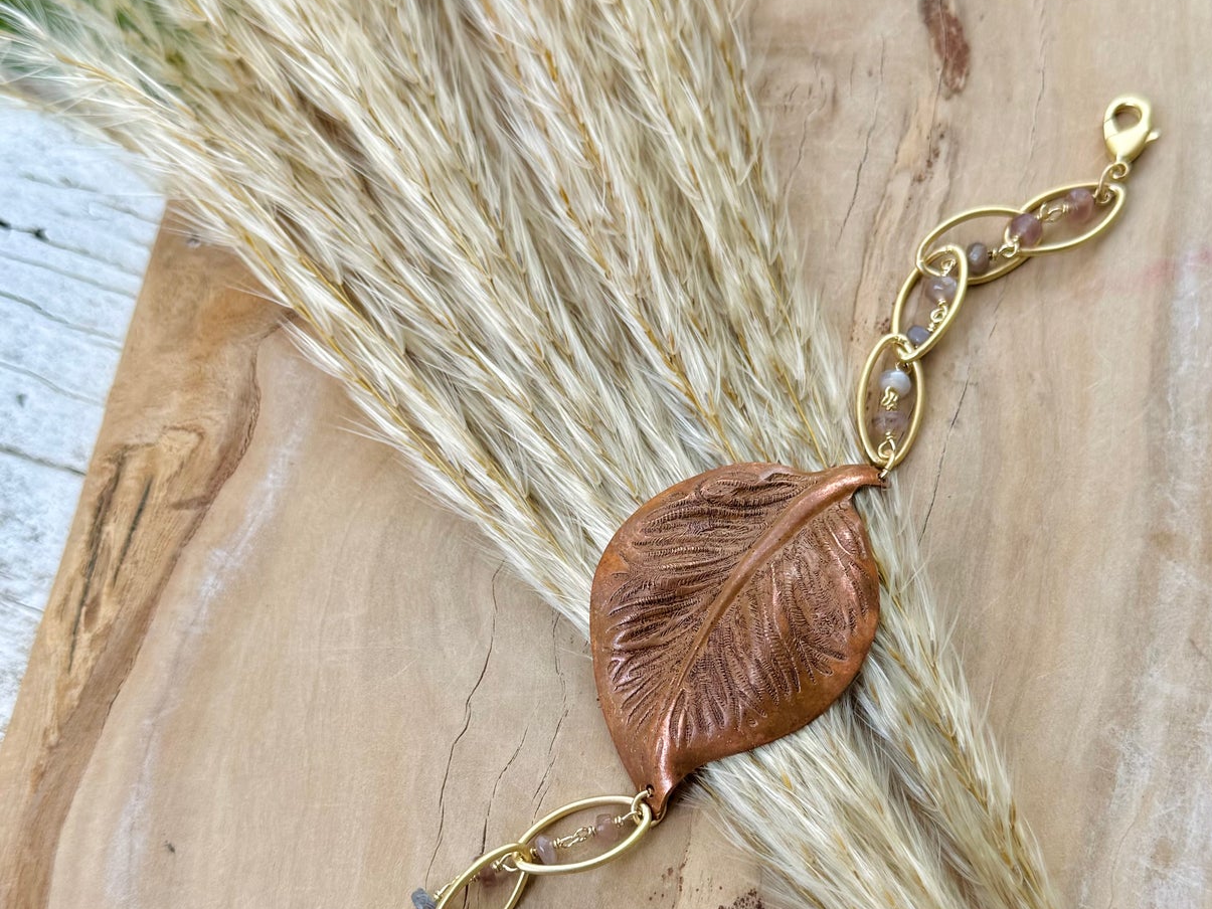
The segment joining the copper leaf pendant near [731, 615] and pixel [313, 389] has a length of 6.6 cm.
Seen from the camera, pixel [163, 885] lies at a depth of 20.6 cm.
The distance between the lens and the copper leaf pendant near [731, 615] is 20.6 cm.
